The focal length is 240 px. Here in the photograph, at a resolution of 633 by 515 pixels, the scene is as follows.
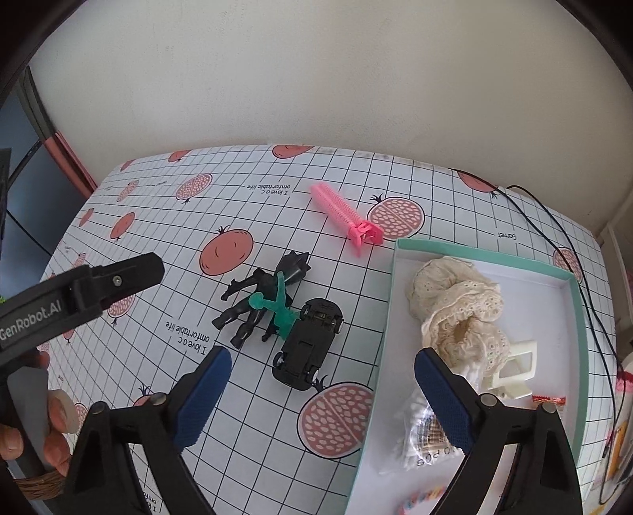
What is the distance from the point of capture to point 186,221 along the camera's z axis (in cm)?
31.0

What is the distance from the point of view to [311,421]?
0.174m

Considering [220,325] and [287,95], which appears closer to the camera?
[220,325]

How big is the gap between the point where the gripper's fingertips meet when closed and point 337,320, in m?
0.057

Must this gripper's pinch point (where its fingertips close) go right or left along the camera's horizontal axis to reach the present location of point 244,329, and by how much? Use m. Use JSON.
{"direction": "left", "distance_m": 0.066}

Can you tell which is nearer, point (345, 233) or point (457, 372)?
point (457, 372)

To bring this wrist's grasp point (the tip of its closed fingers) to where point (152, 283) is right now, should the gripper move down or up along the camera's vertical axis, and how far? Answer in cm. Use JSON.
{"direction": "up", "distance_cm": 3.5}

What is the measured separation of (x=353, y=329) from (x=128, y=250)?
369 millimetres

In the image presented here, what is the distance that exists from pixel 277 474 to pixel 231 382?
9.3cm

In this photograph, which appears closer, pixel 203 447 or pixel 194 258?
pixel 203 447

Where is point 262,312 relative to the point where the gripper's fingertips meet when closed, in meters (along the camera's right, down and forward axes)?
(-0.052, -0.008, 0.079)

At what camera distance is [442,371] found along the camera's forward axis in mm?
80

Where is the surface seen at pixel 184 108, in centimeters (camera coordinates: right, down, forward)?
(-32.6, -40.9, 40.9)

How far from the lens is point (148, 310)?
0.806 feet

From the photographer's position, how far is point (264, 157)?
352 millimetres

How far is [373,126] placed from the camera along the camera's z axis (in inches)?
13.79

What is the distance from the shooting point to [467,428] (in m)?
0.055

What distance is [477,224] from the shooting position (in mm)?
243

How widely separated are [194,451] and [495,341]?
273mm

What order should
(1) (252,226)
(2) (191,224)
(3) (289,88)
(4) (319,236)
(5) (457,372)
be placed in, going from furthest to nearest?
(3) (289,88) > (2) (191,224) > (1) (252,226) > (4) (319,236) > (5) (457,372)

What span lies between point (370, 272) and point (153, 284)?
184 mm

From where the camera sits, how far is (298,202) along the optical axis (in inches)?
11.40

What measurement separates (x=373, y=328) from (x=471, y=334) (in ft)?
0.279

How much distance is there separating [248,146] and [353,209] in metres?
0.272

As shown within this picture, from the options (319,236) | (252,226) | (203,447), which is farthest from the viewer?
(252,226)

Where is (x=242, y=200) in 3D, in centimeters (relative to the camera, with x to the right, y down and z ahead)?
(-10.7, -10.8, 30.9)

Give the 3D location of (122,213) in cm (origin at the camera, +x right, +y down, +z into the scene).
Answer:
(-41.5, -13.8, 37.0)
